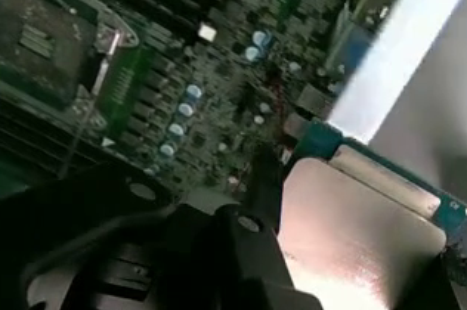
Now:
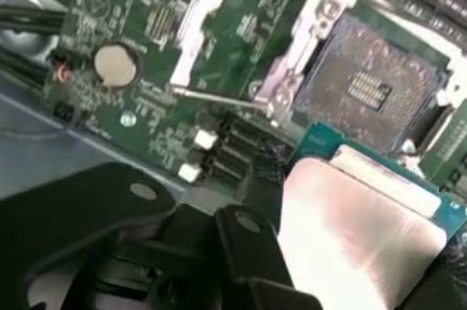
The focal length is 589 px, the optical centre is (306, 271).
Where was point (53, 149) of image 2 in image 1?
out of view
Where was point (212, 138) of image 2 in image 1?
out of view
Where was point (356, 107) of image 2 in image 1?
[31, 56]
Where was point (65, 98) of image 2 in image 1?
out of view
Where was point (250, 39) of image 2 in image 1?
out of view
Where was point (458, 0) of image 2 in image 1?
out of view
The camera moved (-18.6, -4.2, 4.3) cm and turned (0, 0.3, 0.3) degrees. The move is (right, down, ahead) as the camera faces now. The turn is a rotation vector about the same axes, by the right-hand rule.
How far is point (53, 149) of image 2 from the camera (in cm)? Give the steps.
In image 1: out of view, so can't triangulate
Depth ≈ 28.0 cm
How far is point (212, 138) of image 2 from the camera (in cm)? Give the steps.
In image 1: out of view, so can't triangulate
Depth ≈ 28.7 cm
